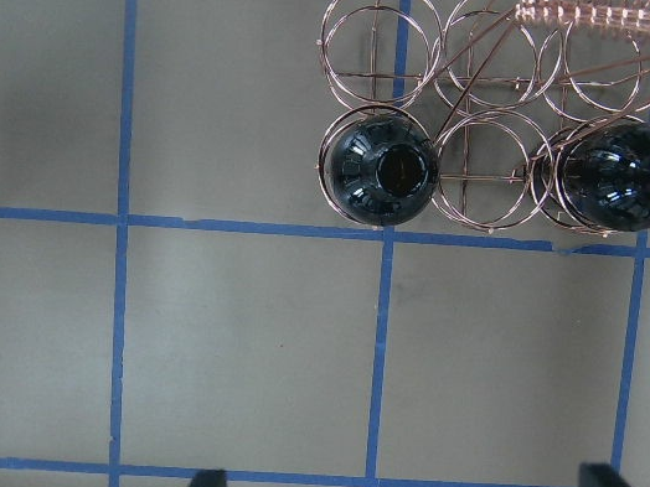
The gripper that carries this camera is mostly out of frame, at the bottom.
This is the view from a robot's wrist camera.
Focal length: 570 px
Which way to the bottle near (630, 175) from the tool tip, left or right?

right

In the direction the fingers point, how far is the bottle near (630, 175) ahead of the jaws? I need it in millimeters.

198 millimeters

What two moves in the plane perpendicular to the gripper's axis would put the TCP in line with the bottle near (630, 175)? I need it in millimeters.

154 millimeters to the right and 97 millimeters up

